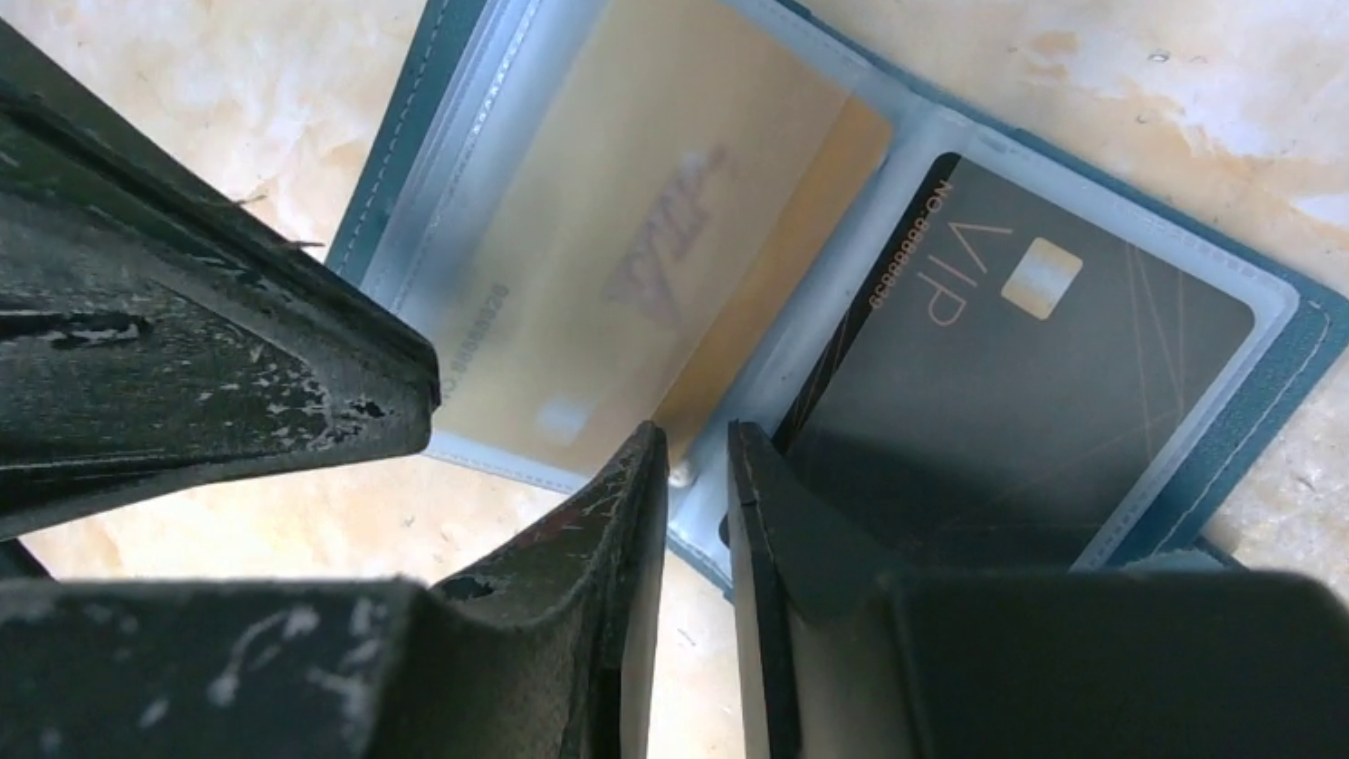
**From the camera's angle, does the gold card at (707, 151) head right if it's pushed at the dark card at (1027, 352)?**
yes

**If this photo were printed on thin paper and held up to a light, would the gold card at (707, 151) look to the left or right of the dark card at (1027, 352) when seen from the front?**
left

